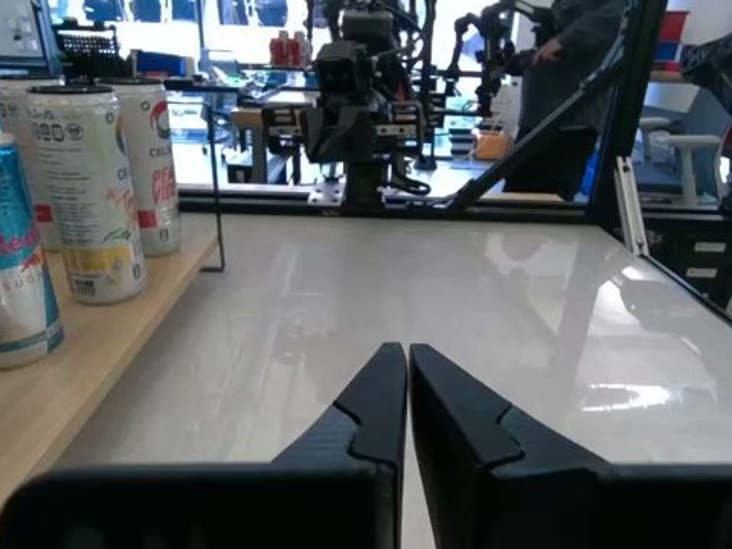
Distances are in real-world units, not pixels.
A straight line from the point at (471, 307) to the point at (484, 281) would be 0.071m long.
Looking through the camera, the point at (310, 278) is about 0.565m away.
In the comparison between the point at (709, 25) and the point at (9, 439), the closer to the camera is the point at (9, 439).
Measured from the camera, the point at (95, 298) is 0.372m away.
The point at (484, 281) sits 0.581m from the camera.
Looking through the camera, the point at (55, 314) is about 0.319m away.
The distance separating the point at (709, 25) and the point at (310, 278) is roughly 4.203m.
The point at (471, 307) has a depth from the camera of 0.521m.
